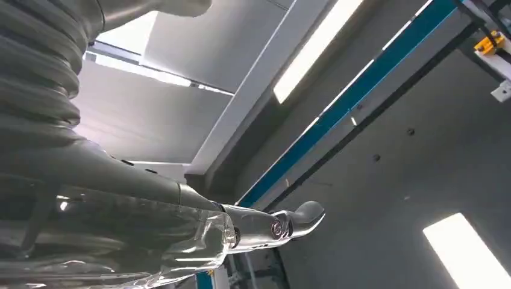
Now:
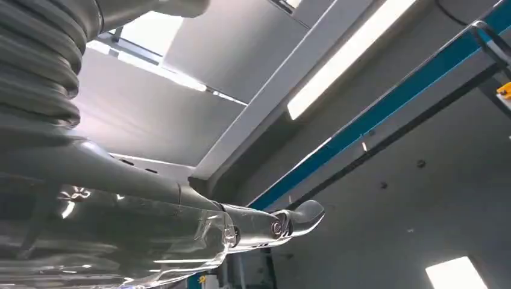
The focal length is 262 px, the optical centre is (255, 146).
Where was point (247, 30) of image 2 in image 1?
[225, 18]
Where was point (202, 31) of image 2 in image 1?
[179, 24]
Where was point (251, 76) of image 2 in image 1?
[234, 65]
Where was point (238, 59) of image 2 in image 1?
[219, 49]
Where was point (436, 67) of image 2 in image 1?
[414, 32]
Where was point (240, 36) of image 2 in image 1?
[218, 25]
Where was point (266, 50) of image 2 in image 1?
[246, 36]
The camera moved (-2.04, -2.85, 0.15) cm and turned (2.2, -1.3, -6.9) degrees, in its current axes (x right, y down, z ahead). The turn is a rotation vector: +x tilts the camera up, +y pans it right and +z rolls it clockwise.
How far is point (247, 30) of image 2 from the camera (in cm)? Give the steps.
Match in image 1: (225, 18)
Lens distortion: small
With the camera's turn undone = (225, 18) rotated by (-2.2, 1.3, 6.9) degrees = (246, 28)
Parallax in y = 28 - 30 = -2 px, too small to triangulate
Estimated depth: about 322.0 cm
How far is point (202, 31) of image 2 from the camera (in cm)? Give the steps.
Match in image 1: (179, 24)
Lens distortion: small
With the camera's turn undone = (179, 24) rotated by (-2.2, 1.3, 6.9) degrees = (201, 29)
Parallax in y = 29 - 31 = -2 px, too small to triangulate
Estimated depth: about 318.1 cm
